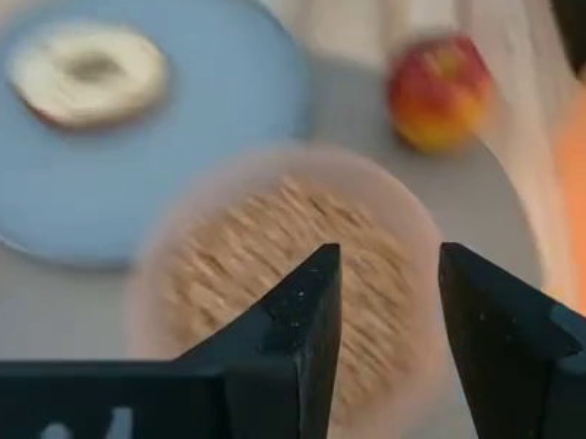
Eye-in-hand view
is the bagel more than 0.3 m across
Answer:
No.
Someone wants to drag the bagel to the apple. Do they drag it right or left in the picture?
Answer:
Right.
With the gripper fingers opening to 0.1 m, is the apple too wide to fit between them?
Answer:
No.
